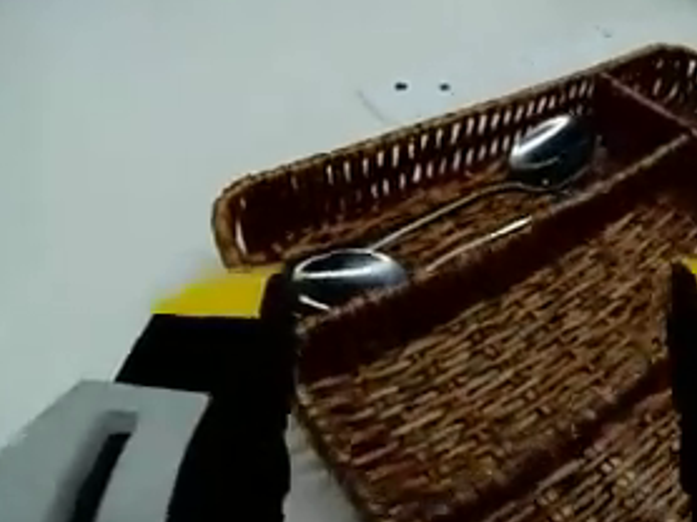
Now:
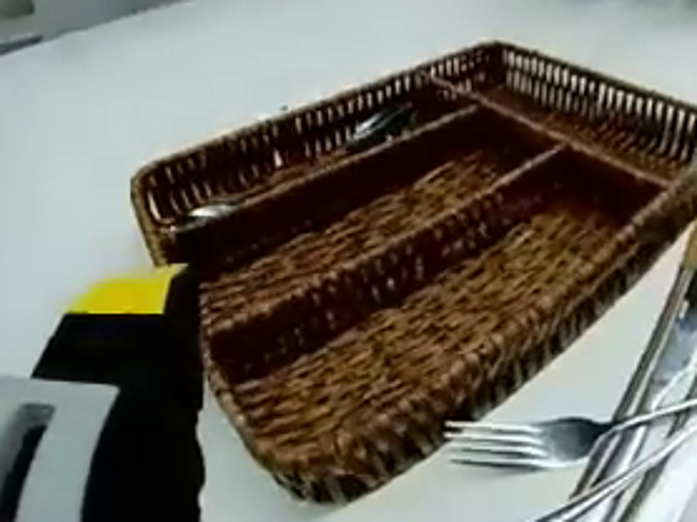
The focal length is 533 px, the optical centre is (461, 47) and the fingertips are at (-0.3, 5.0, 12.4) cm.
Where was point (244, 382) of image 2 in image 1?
out of view
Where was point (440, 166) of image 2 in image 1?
[632, 210]
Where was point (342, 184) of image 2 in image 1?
[535, 238]
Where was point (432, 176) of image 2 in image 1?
[624, 223]
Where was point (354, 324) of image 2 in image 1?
[575, 452]
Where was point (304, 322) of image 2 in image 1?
[503, 451]
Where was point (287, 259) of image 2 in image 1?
[454, 342]
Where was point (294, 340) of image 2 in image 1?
[492, 477]
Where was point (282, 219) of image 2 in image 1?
[454, 288]
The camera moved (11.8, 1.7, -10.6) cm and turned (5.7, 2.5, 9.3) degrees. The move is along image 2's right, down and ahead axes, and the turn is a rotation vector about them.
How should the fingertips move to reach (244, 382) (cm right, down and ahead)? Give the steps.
Same point in image 1: out of view, so can't triangulate
Depth by eye ≈ 20.6 cm
Right of the camera ≈ -10.6 cm
Down from the camera ≈ 16.3 cm
From the fingertips = (right, down, depth) − fingertips = (-10.6, 16.3, 20.6) − (-0.3, 5.0, 12.4) = (-10.3, 11.3, 8.2) cm
Between the fingers? no
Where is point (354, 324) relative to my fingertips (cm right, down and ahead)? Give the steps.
Same point in image 1: (575, 452)
Lens distortion: too large to triangulate
Depth by eye ≈ 24.9 cm
Right of the camera ≈ -5.6 cm
Down from the camera ≈ 14.6 cm
From the fingertips = (right, down, depth) − fingertips = (-5.6, 14.6, 24.9) − (-0.3, 5.0, 12.4) = (-5.3, 9.6, 12.5) cm
Between the fingers? no
